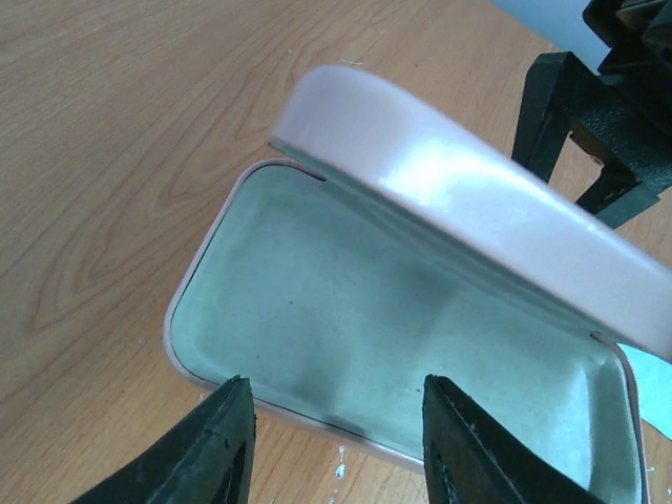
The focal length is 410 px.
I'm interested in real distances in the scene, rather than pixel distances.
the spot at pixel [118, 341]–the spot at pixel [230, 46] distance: 24.7 centimetres
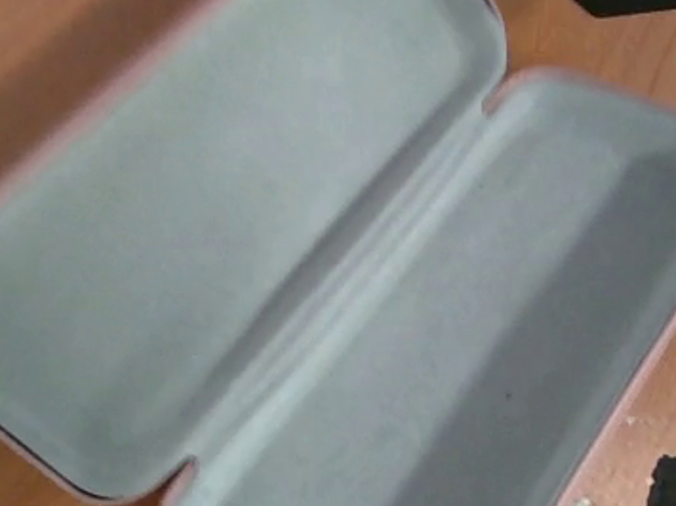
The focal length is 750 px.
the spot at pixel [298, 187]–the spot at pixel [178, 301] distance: 4.1 centimetres
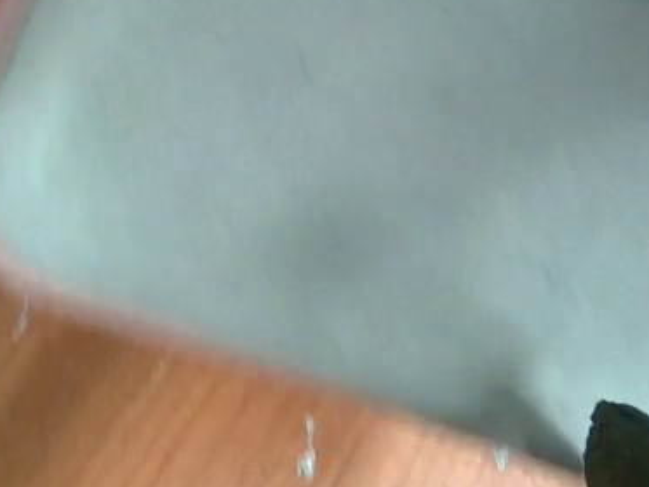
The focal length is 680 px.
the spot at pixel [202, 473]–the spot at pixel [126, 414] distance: 2.3 centimetres
